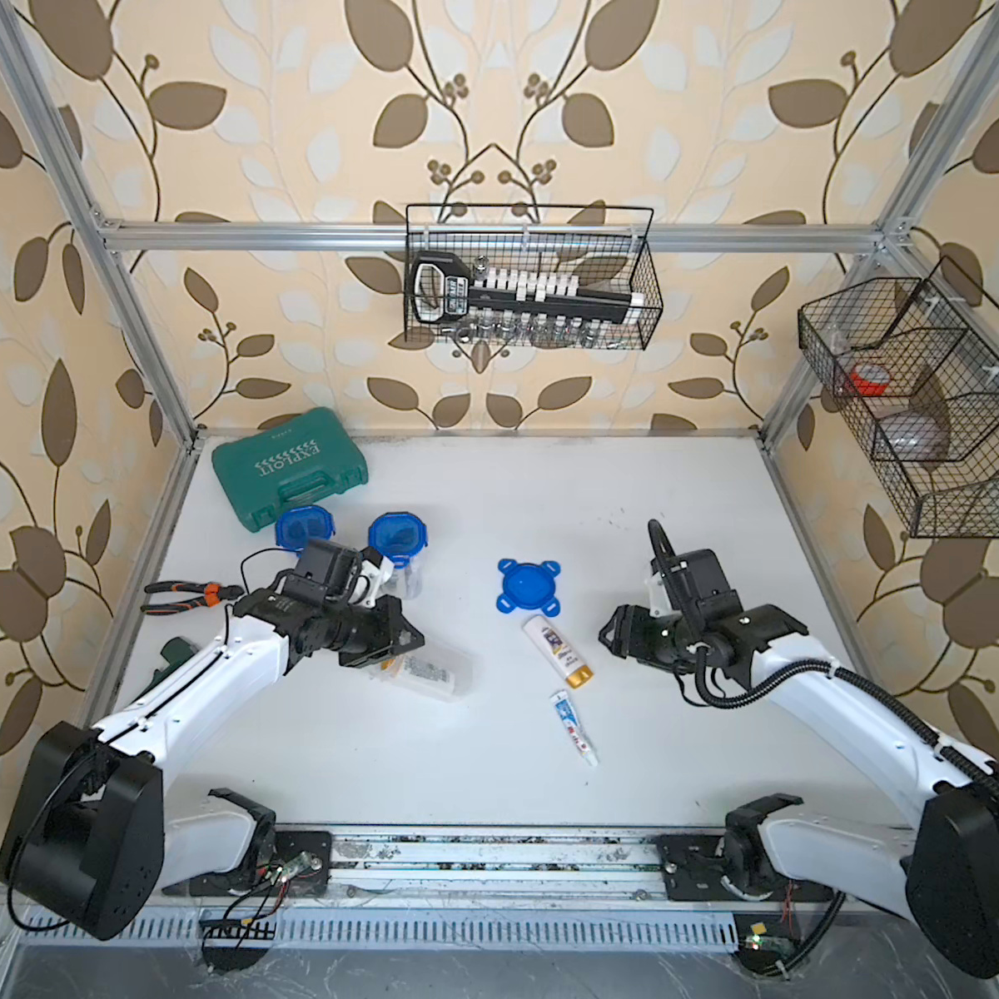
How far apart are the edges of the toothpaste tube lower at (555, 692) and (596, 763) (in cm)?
10.6
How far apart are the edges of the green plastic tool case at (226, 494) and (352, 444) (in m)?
0.248
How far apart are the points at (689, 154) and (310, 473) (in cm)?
77.7
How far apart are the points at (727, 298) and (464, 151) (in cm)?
50.9
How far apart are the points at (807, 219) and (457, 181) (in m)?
0.536
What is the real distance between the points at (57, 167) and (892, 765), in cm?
115.9
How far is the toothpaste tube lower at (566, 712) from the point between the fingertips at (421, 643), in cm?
23.7
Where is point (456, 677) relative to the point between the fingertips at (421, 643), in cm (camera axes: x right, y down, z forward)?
4.9, 6.7, 6.9
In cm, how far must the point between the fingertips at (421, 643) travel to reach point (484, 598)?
19.5
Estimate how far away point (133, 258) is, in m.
0.996
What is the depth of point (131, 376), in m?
1.106
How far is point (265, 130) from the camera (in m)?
0.844
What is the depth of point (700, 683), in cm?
58.8
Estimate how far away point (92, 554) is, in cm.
96.6
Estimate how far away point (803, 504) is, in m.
1.184
